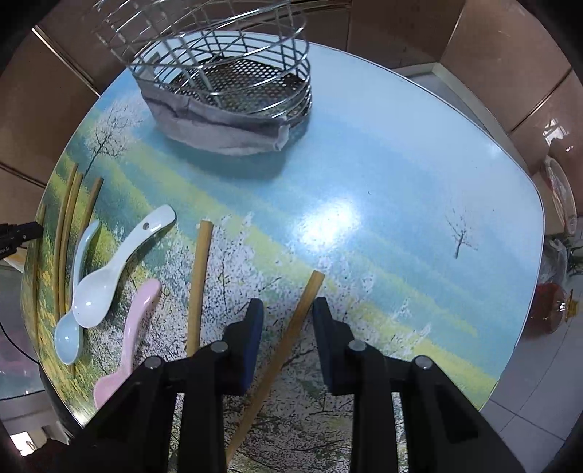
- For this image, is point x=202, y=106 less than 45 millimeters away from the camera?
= no
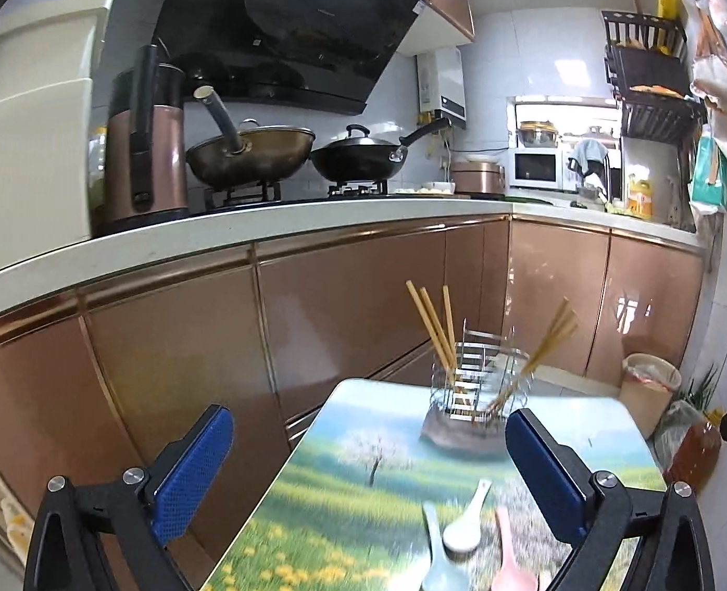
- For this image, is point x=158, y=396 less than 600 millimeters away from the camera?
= yes
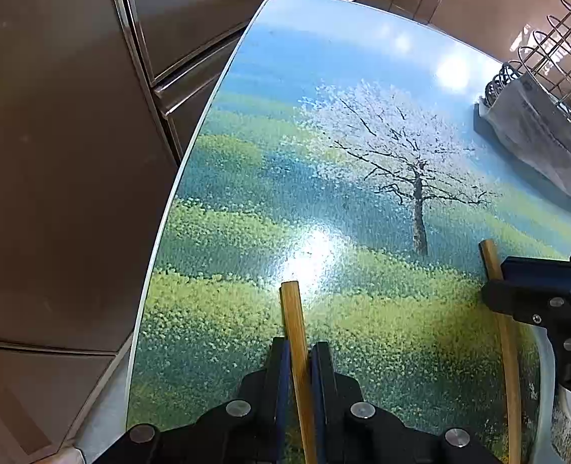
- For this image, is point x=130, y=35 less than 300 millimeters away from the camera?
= yes
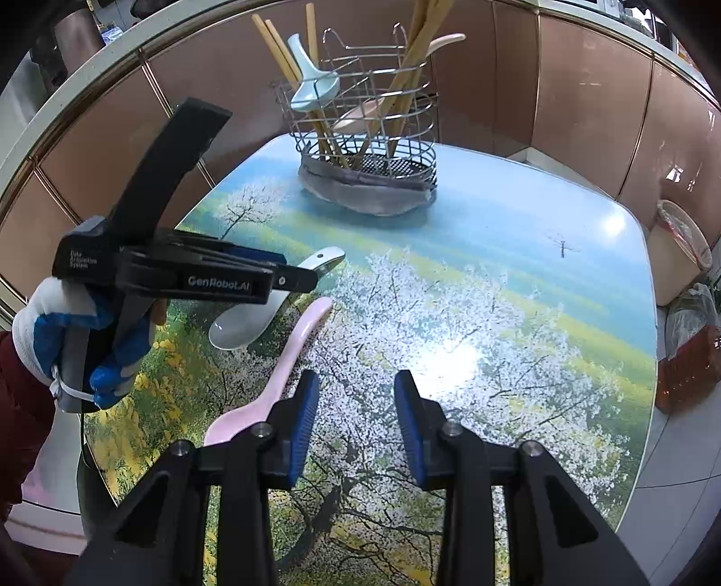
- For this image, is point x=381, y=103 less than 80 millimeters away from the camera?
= no
